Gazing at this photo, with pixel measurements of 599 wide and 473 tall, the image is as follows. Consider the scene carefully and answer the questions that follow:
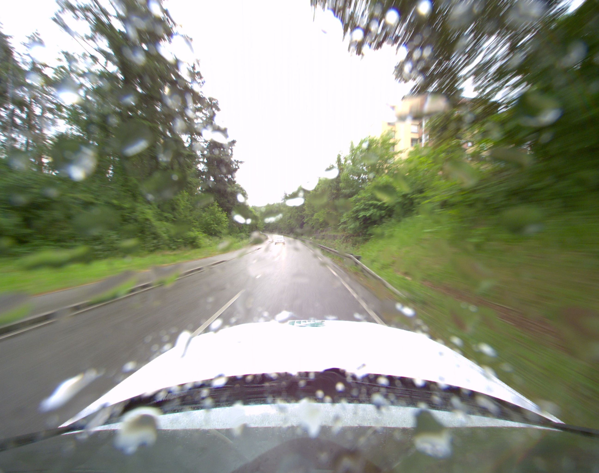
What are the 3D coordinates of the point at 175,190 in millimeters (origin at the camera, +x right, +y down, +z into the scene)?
(-15594, -5385, 27153)

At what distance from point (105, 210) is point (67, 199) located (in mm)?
3095

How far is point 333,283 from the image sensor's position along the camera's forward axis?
7.18m

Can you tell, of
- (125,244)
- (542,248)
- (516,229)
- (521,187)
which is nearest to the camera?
(542,248)

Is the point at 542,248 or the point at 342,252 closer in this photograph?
the point at 542,248

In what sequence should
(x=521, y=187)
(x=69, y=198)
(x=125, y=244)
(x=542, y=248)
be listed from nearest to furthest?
(x=542, y=248), (x=521, y=187), (x=69, y=198), (x=125, y=244)

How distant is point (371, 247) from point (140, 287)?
449 inches

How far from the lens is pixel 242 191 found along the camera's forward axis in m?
60.6

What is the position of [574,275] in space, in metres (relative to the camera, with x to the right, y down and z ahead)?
(4.69, 0.70, 3.88)

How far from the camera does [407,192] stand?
13.1 m

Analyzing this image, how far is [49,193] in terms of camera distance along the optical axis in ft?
39.9

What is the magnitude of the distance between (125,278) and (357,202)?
51.4 ft

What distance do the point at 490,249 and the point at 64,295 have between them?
1096 centimetres

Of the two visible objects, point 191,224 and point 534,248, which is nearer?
point 534,248

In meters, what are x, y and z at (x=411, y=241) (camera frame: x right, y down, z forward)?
(4.63, 0.25, 9.68)

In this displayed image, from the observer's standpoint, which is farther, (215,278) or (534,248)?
(215,278)

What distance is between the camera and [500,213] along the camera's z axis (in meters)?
6.84

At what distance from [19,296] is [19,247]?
8673mm

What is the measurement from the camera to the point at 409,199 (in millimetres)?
13392

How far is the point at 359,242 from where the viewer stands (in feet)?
53.3

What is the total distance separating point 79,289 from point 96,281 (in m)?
0.80

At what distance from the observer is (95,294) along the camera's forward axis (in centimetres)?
581

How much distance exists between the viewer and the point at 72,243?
39.6ft
